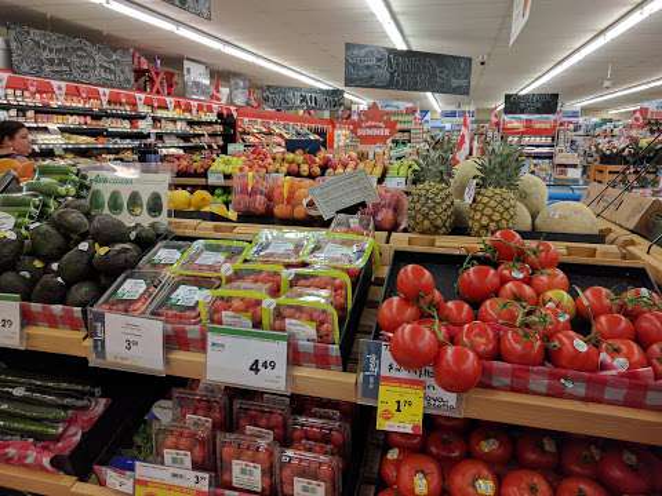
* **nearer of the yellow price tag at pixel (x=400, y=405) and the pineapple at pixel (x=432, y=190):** the yellow price tag
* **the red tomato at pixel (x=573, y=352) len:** 9 cm
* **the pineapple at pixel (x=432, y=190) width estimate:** 10 cm
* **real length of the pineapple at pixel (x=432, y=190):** 24 cm
